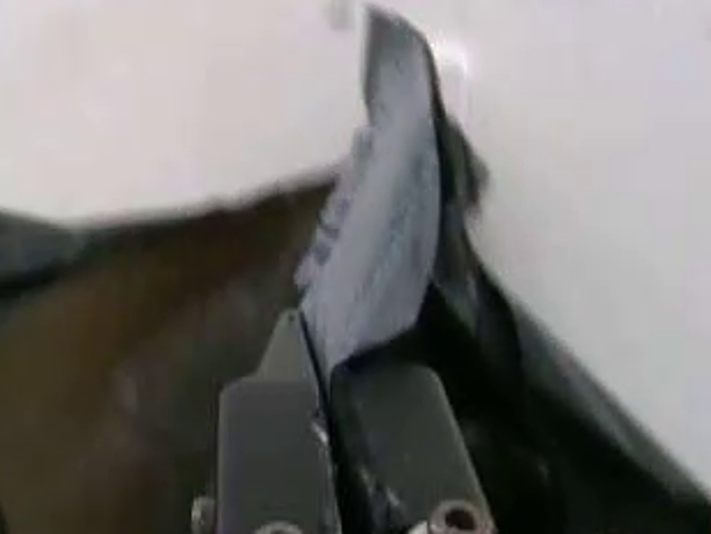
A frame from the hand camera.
Give the depth of pixel [296, 428] relative to the camera.
a) 11 centimetres
b) 7 centimetres
-> a)
Can you tell how far pixel [645, 414] is from the camera?
a) 86 centimetres
b) 18 centimetres
c) 8 centimetres
d) 39 centimetres
-> d)
what is distance of pixel [488, 19] to the camera
a) 29 centimetres
b) 19 centimetres
c) 43 centimetres
d) 12 centimetres
-> c)
If I'm looking through this camera, how far away is pixel [659, 514]?
a) 94 centimetres
b) 36 centimetres
c) 22 centimetres
d) 58 centimetres
-> b)
How much is the distance from pixel [659, 514] to pixel [652, 442]?
a) 3 centimetres
b) 1 centimetre
-> a)
Estimate, in the real 3D scene, the distance from pixel [248, 75] to pixel [296, 428].
a) 161 centimetres
b) 77 centimetres
c) 335 centimetres
d) 37 centimetres
-> d)
